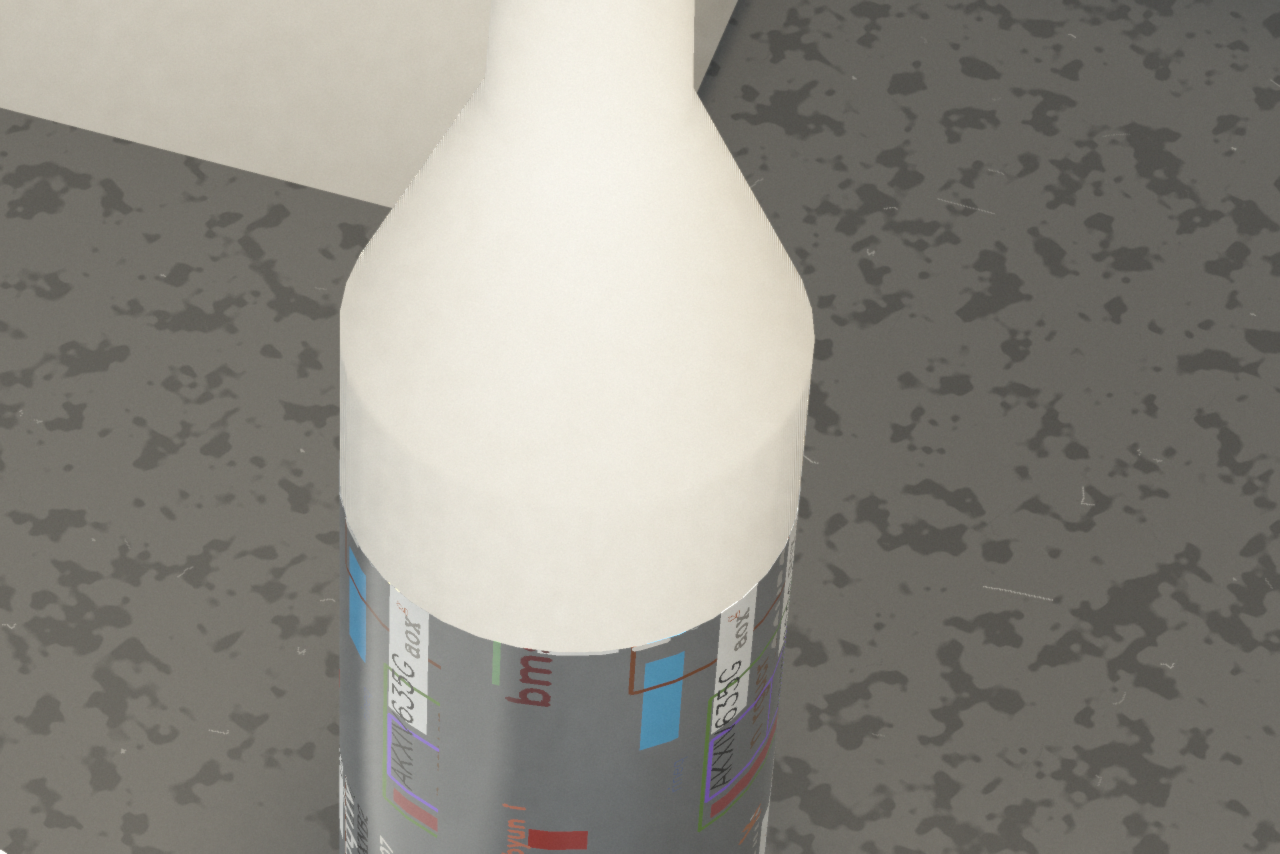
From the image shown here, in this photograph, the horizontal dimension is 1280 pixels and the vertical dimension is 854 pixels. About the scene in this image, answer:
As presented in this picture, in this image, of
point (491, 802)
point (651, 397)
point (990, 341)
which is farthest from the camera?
point (990, 341)

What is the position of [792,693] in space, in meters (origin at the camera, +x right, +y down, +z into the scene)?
(0.030, 0.052, 1.035)

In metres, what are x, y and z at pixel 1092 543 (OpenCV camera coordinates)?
(0.091, 0.023, 1.064)

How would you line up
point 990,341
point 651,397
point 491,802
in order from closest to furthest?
1. point 651,397
2. point 491,802
3. point 990,341

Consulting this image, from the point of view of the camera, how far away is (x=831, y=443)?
1079 millimetres

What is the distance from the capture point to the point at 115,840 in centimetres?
100.4

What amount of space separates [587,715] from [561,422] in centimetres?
6.5

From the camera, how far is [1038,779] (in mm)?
1023

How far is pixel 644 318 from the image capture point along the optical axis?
807 millimetres

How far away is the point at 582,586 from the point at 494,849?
72mm

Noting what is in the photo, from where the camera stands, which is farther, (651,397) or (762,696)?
(762,696)

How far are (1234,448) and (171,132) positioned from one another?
235mm

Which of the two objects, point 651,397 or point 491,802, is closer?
point 651,397

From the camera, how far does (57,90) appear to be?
1.12 metres

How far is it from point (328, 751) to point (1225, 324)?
21.9 centimetres

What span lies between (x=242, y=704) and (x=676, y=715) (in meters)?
0.18

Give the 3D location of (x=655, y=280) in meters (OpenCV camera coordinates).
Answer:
(0.002, -0.022, 0.805)

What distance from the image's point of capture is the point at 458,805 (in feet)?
2.89

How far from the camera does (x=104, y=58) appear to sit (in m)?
1.11

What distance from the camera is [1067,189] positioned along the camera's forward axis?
1.13 metres

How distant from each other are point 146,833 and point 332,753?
4.0 cm

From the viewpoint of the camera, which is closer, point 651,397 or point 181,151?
point 651,397

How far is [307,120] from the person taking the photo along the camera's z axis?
1.11 metres
